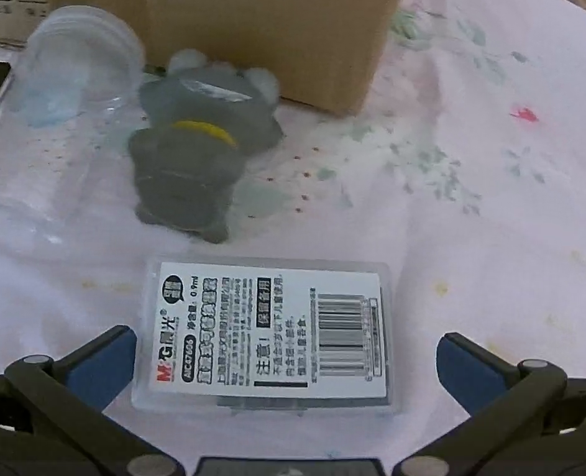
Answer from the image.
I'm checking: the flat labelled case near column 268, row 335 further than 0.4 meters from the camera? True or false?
false
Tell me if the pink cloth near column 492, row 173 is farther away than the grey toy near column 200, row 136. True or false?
true
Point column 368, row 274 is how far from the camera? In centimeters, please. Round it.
17 centimeters
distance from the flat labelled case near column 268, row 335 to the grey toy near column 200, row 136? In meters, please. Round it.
0.07 meters
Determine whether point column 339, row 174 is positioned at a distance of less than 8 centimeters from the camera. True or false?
false
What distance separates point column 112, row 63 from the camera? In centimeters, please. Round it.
16 centimeters
